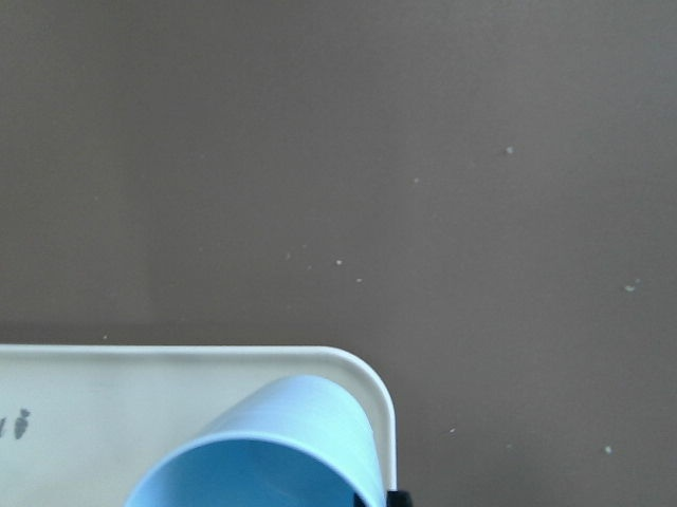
### i need the depth for the spot at 629,244
In inches, please.
The camera is 8.9 inches from the spot at 629,244.

### What's the range from the camera to the spot at 453,435 (inches)?
I'd estimate 9.3 inches.

### Checking: how far is the spot at 404,435 from my camera right now (inches)?
9.4 inches or so.

### How far is the spot at 376,439 from me, looking through this camera (inches)?
9.3 inches.

### What's the depth to the spot at 596,414 (inches)?
It's 9.0 inches away.

